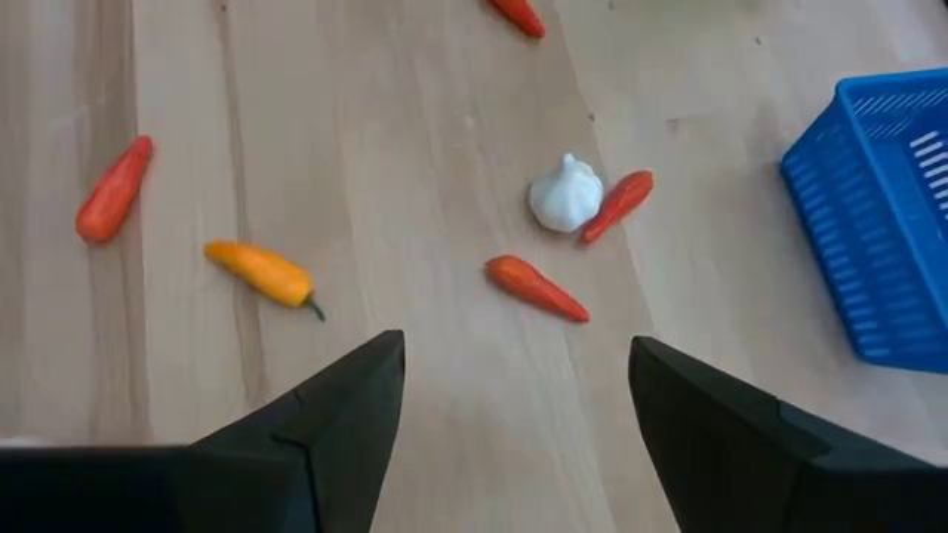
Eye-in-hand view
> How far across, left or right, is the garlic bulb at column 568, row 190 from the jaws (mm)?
34 mm to the right
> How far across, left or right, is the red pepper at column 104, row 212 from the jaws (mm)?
173 mm to the left
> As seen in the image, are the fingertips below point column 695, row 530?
no
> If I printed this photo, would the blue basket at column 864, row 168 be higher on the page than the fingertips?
yes
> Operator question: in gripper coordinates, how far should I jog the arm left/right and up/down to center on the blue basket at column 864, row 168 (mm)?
176 mm to the right, 20 mm up
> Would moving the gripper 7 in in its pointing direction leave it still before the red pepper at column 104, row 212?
no
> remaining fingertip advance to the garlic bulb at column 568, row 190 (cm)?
13.2 cm
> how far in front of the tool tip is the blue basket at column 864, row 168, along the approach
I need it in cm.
13.5 cm
